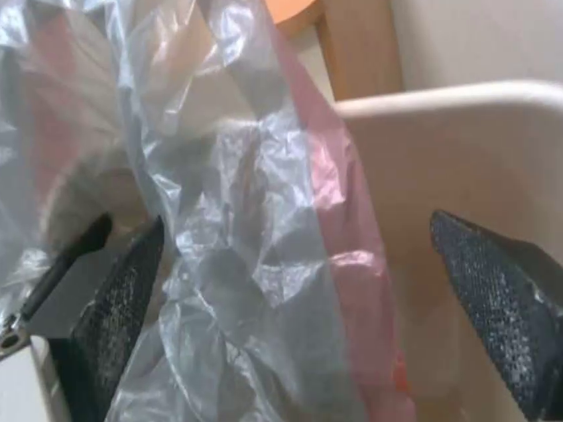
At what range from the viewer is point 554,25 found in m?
0.529

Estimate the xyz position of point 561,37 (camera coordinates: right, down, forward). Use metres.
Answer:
(0.453, -0.211, 0.536)

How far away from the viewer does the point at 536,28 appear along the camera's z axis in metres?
0.538

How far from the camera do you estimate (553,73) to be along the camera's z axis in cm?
56.8

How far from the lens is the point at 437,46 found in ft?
1.953

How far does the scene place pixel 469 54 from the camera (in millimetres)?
588

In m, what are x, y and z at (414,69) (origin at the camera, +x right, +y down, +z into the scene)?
(0.256, -0.206, 0.631)

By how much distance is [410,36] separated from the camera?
59.8 centimetres

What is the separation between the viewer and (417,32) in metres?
0.591

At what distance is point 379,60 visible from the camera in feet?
1.549

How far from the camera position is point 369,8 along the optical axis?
438 millimetres
